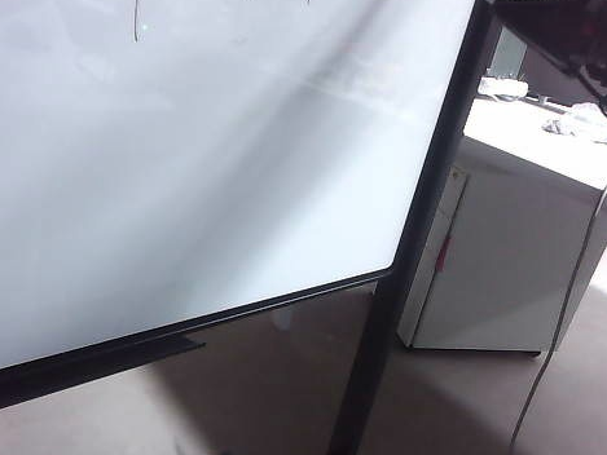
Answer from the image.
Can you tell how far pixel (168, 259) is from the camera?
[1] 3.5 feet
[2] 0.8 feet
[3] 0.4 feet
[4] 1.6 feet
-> 4
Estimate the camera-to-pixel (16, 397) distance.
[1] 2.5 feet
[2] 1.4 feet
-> 2
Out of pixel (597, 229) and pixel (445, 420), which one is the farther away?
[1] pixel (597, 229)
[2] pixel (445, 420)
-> 1
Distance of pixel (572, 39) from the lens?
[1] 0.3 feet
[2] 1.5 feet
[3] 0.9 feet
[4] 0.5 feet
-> 2
